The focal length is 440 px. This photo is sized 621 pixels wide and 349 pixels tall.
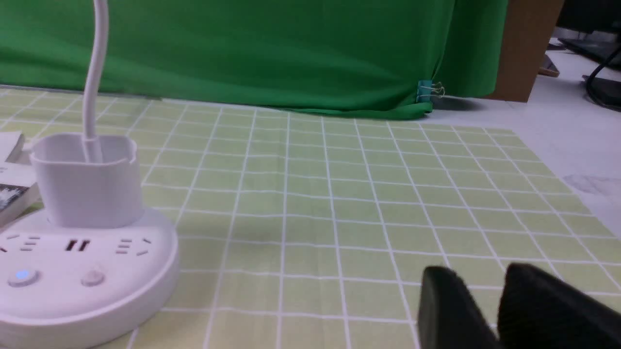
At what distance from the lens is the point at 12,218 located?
0.342 meters

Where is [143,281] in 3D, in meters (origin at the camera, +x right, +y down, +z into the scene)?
(-0.111, 0.067, 0.294)

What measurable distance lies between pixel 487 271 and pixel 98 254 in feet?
1.047

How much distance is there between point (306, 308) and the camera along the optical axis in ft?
1.092

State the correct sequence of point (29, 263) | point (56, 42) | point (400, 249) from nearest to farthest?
point (29, 263)
point (400, 249)
point (56, 42)

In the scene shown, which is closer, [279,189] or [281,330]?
[281,330]

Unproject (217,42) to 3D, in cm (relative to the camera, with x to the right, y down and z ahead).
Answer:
(-12.9, -19.3, 61.4)

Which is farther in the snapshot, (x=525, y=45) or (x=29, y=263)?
(x=525, y=45)

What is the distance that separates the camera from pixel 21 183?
0.366 meters

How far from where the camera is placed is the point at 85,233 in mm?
320

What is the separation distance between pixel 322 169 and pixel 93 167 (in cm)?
26.5

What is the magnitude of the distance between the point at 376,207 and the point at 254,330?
0.203 meters

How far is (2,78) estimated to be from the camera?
0.628m

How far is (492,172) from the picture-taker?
1.831ft

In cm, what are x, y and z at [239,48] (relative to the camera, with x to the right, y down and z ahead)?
(-10.0, -18.7, 62.3)

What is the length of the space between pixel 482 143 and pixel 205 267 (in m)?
0.443

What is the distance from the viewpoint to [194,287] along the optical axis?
336 mm

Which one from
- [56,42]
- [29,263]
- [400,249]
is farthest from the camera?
[56,42]

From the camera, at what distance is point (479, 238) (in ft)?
1.430

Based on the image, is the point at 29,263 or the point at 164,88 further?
the point at 164,88

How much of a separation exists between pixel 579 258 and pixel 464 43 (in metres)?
0.389

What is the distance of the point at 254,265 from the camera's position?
365 millimetres

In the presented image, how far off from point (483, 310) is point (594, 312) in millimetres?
282
